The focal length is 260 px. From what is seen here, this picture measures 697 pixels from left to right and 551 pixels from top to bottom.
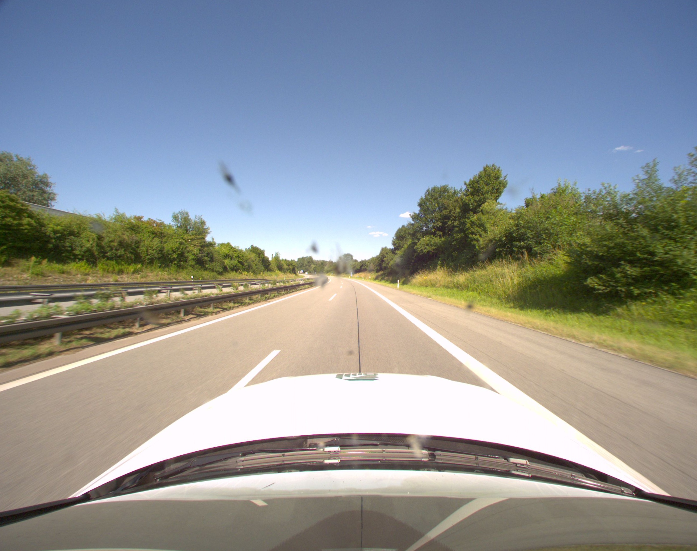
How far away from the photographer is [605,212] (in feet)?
32.4

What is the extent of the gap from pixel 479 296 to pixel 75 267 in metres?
32.3

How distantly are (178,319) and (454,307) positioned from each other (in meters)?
11.0

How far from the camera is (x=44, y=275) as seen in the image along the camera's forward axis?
763 inches

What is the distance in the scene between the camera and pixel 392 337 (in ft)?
21.0

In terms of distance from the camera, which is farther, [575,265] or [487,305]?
[487,305]

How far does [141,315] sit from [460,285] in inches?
845

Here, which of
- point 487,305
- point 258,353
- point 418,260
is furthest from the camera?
point 418,260

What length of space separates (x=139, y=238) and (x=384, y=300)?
30928 mm

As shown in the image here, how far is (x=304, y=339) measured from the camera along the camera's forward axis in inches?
253

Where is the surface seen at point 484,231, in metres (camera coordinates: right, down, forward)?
(11.81, -3.75, 23.41)

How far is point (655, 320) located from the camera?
298 inches

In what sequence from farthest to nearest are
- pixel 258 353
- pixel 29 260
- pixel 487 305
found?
pixel 29 260, pixel 487 305, pixel 258 353

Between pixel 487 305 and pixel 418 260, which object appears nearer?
pixel 487 305

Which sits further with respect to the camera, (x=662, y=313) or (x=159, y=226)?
(x=159, y=226)

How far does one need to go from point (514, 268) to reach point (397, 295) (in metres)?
7.89

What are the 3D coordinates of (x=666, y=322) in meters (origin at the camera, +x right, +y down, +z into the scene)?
(8.74, 1.34, 7.28)

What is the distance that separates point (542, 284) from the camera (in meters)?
13.7

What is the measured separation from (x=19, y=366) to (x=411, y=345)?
7.29 m

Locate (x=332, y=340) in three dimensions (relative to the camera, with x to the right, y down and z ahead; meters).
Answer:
(-0.50, 1.57, 6.22)

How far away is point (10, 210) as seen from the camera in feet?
60.8

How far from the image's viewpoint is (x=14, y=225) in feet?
60.3

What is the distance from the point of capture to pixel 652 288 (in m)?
8.15
